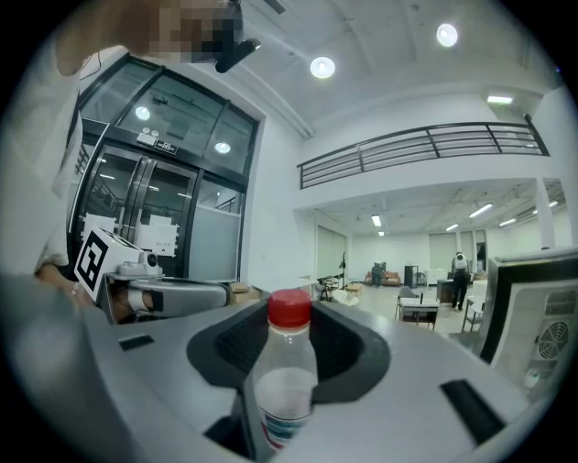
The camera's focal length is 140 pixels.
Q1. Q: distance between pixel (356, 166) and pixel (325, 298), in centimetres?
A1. 362.7 cm

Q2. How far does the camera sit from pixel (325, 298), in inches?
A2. 150.1 in

